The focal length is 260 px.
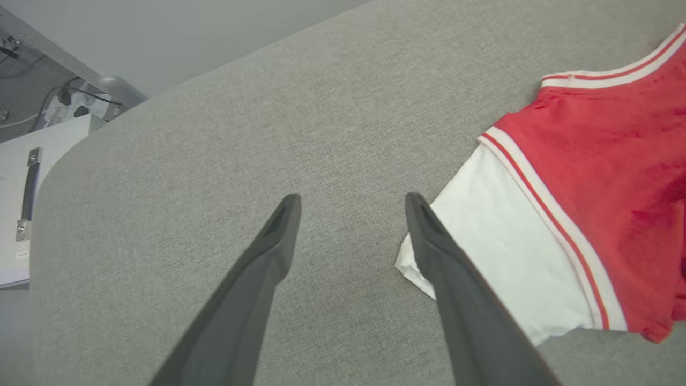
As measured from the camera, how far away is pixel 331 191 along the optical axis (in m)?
0.22

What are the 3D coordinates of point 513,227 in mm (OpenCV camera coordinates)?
(128, 32, 192)

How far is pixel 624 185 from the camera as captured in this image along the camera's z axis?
187mm

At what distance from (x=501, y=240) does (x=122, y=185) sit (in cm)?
34.4

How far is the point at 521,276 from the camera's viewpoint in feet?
0.59

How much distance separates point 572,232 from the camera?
0.18 metres

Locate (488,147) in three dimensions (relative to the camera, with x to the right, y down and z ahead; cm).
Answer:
(11.9, -3.0, 21.0)

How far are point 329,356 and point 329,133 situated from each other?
178mm

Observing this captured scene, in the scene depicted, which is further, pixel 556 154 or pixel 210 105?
pixel 210 105

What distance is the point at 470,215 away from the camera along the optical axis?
0.20 meters

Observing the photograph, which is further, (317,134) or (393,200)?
(317,134)

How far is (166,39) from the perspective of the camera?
0.44 metres

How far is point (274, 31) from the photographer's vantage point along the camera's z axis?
19.56 inches

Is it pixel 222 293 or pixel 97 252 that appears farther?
pixel 97 252

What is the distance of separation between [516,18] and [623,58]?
104 millimetres

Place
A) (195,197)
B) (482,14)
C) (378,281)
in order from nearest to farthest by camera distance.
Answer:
1. (378,281)
2. (195,197)
3. (482,14)

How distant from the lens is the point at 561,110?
0.21 meters

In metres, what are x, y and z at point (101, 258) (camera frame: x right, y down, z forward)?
(-0.224, 0.069, 0.234)

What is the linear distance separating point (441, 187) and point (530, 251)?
0.08m

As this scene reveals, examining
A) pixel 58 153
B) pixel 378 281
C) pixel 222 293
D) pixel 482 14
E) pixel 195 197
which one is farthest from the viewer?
pixel 58 153

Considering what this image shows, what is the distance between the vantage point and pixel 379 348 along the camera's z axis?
186mm

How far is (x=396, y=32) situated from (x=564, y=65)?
0.16 metres

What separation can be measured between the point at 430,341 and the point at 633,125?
0.770 feet
